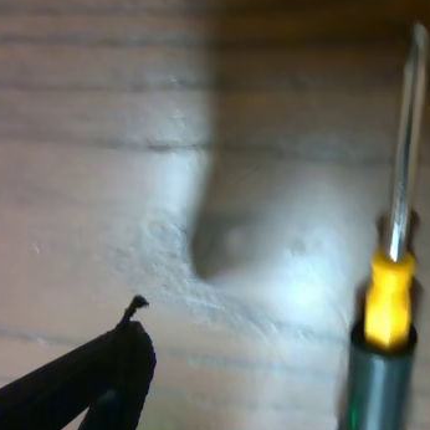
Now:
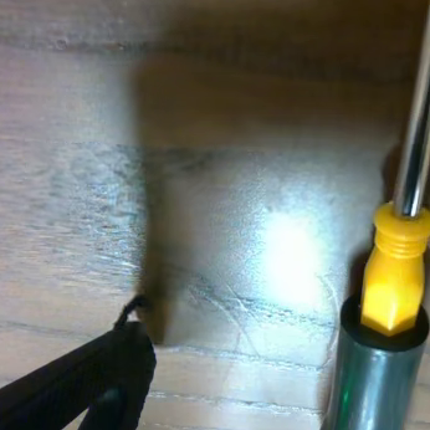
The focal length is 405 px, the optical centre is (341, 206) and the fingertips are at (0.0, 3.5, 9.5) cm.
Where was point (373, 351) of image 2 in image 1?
[373, 361]
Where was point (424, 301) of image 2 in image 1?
[414, 321]
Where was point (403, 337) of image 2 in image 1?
[397, 349]
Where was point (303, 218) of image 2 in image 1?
[319, 260]
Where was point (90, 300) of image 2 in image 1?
[157, 325]
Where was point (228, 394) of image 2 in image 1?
[262, 399]
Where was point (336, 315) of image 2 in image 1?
[346, 334]
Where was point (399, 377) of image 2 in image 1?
[396, 382]
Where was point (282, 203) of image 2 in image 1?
[303, 249]
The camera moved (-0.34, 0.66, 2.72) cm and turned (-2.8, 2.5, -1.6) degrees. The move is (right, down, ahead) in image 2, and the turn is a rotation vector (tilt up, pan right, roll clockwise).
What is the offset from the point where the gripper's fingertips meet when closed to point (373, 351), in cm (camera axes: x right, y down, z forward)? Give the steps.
In image 1: (373, 361)
Lens distortion: small
Without the rotation = (373, 361) rotated by (2.8, -2.5, 1.6) degrees = (351, 339)
Parallax in x = 351 − 373 = -22 px
Pixels from centre = 351 − 341 = 10 px
Depth = (focal length × move right − pixels from centre × move ahead) / parallax = (405 × (-0.34) − 10 × 2.72) / (-22) = (-137.7 − 27.2) / (-22) = -164.9 / (-22) = 7.5 cm
Right of the camera = (x − centre x) × depth / focal length = (373 − 341) × 7.5 / 405 = 0.6 cm
Down from the camera = (y − centre y) × depth / focal length = (351 − 206) × 7.5 / 405 = 2.7 cm
Offset = (right, down, depth) − fingertips = (0.6, 2.7, 7.5) − (0.0, 3.5, 9.5) = (0.6, -0.8, -2.0) cm
Is that point where the fingertips would close? maybe
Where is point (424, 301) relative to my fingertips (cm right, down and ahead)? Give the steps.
In image 1: (414, 321)
Lens distortion: small
Without the rotation = (414, 321) rotated by (2.8, -2.5, 1.6) degrees = (392, 301)
Parallax in x = 392 − 424 = -32 px
Pixels from centre = 392 − 341 = 51 px
Depth = (focal length × move right − pixels from centre × move ahead) / parallax = (405 × (-0.34) − 51 × 2.72) / (-32) = (-137.7 − 138.72) / (-32) = -276.42 / (-32) = 8.6 cm
Right of the camera = (x − centre x) × depth / focal length = (424 − 341) × 8.6 / 405 = 1.8 cm
Down from the camera = (y − centre y) × depth / focal length = (301 − 206) × 8.6 / 405 = 2.0 cm
Offset = (right, down, depth) − fingertips = (1.8, 2.0, 8.6) − (0.0, 3.5, 9.5) = (1.8, -1.5, -0.9) cm
Is that point where the fingertips would close? maybe
